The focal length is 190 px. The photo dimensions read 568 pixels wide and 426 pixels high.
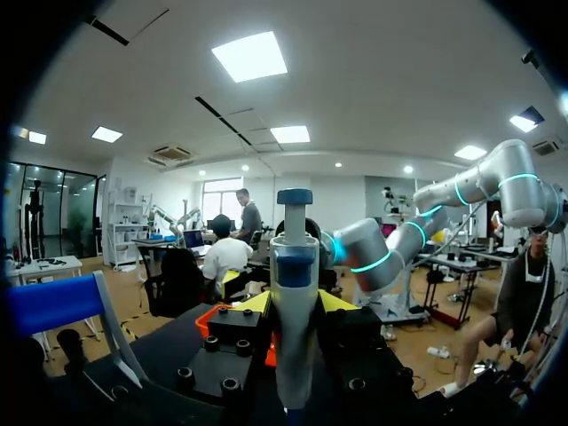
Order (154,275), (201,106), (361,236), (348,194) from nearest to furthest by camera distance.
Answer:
(361,236) < (154,275) < (201,106) < (348,194)

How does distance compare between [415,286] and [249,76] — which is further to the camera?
[415,286]

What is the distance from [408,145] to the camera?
2930 mm

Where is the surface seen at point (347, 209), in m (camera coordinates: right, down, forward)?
(1.537, -0.334, 5.149)

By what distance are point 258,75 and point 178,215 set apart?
511.7 cm

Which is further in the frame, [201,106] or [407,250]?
[201,106]

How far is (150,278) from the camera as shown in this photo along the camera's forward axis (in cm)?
107.0

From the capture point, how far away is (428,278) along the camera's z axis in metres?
2.790

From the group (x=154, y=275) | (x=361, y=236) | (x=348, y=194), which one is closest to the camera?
(x=361, y=236)

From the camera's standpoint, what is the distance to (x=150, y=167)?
3.889 metres

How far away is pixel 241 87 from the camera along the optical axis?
169.2 centimetres

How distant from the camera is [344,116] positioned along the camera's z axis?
7.656 feet

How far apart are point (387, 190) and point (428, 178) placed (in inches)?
158.28

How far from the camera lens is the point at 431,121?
190.5 cm

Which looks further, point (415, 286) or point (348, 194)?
point (348, 194)

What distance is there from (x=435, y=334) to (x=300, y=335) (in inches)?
87.01

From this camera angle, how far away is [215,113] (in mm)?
2167

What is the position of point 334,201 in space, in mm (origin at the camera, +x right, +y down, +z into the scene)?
(1162, -583, 5194)

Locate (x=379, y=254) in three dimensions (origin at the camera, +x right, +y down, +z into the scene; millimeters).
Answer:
(186, 70, 370)

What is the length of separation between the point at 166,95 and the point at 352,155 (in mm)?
3504

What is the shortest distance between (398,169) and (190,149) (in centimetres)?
493.0

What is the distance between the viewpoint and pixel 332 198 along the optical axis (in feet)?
17.063

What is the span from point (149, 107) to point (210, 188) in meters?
4.342
